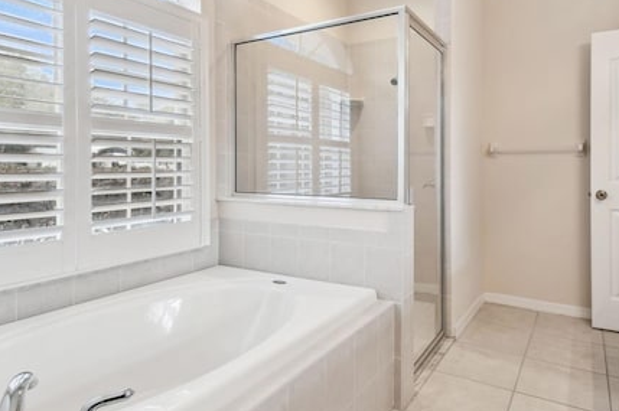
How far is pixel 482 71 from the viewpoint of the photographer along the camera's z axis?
299 centimetres

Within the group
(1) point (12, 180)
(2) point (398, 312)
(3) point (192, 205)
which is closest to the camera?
(1) point (12, 180)

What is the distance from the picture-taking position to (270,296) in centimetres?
199

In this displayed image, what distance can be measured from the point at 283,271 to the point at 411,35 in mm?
1385

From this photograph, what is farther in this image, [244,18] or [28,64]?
[244,18]

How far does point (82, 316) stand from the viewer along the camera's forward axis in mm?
1753

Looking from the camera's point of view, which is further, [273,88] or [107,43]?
[273,88]

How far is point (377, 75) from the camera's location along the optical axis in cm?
245

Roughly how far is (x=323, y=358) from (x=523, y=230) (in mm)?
2187

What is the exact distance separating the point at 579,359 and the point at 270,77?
237 centimetres

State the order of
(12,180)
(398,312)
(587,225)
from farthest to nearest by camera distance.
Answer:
(587,225) > (398,312) > (12,180)

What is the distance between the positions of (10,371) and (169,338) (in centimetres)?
55

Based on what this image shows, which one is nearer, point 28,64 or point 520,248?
point 28,64

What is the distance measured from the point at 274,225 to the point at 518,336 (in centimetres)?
167

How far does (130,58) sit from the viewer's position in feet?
6.32

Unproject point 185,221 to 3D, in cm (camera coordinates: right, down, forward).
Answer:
(-62, 7, 225)

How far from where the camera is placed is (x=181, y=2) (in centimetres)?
225

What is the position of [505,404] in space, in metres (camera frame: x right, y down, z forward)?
(0.90, 0.90, 1.89)

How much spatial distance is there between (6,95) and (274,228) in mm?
1211

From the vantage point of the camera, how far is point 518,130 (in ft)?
9.53

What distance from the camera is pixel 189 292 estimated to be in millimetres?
2037

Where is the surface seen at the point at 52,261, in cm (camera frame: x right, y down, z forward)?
(-96, 20, 176)

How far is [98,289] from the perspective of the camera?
1949 mm
